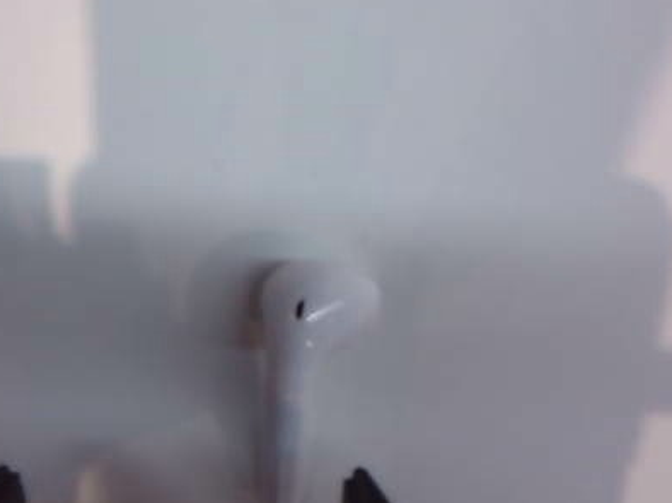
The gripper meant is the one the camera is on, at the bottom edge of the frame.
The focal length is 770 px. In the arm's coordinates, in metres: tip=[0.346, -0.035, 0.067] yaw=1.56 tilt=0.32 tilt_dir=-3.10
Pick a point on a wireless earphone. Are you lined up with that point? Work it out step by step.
Wireless earphone: at (292, 372)
Going straight down, the gripper lands at: (210, 380)
Offset right in the picture ~ 0.014 m
Offset up in the picture ~ 0.002 m
Picture right, in the arm's axes = (cos(yaw), sin(yaw)) = (cos(1.56), sin(1.56)) = (0.011, 1.000)
Picture up, in the arm's axes = (-sin(yaw), cos(yaw)) = (-1.000, 0.011)
Move = offset right * picture right + offset up * picture up = 0.014 * (0.011, 1.000) + 0.002 * (-1.000, 0.011) = (-0.002, 0.014) m
Target = tip + move = (0.346, -0.035) + (-0.002, 0.014) = (0.344, -0.021) m
Length of the move = sqrt((-0.002)**2 + 0.014**2) = 0.014 m
Lined up (within 0.02 m)? 0.014 < 0.02, so yes
